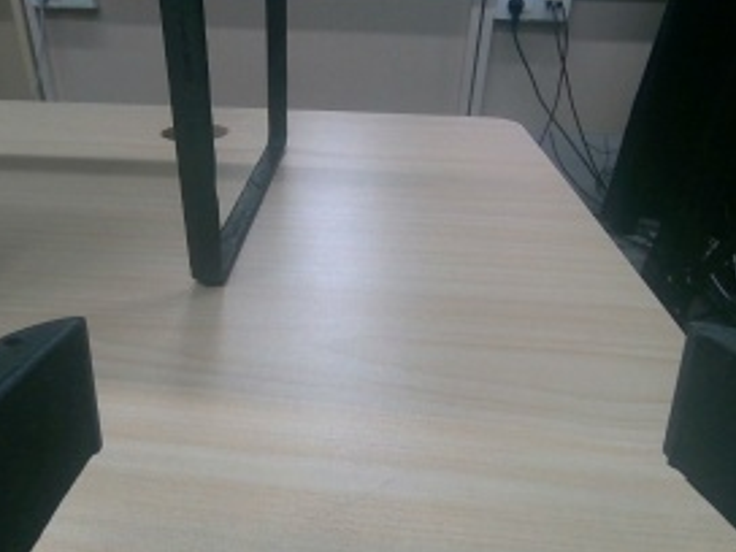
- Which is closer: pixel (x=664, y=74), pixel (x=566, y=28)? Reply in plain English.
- pixel (x=664, y=74)
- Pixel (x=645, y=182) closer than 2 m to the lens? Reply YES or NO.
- YES.
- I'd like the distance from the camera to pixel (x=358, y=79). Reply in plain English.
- Around 1.5 m.
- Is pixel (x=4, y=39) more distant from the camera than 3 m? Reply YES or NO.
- NO.
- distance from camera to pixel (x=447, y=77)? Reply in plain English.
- About 1.5 m.
